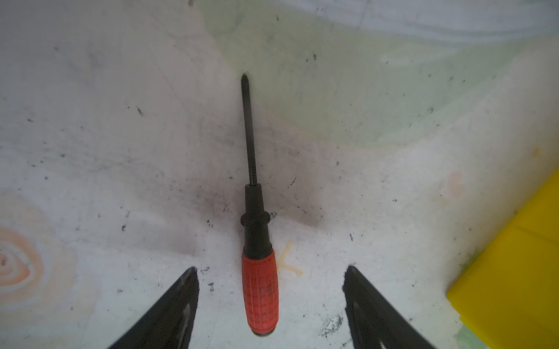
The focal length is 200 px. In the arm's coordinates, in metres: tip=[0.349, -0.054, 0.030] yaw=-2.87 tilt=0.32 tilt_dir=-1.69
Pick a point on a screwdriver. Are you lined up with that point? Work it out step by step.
Screwdriver: pixel (260, 290)
Where the gripper would land: (270, 276)
Offset right in the picture ~ -0.005 m
Offset up in the picture ~ -0.007 m
Picture right, in the arm's axes = (cos(yaw), sin(yaw)) = (cos(-2.87), sin(-2.87)) = (-0.963, -0.268)
Picture up, in the arm's axes = (-sin(yaw), cos(yaw)) = (0.268, -0.963)
Move = offset right * picture right + offset up * picture up = -0.005 * (-0.963, -0.268) + (-0.007) * (0.268, -0.963) = (0.003, 0.008) m
Target = tip + move = (0.349, -0.054) + (0.003, 0.008) = (0.352, -0.046) m
Length of the move = sqrt(0.003**2 + 0.008**2) = 0.009 m
Lined up (within 0.02 m)? 0.009 < 0.02, so yes
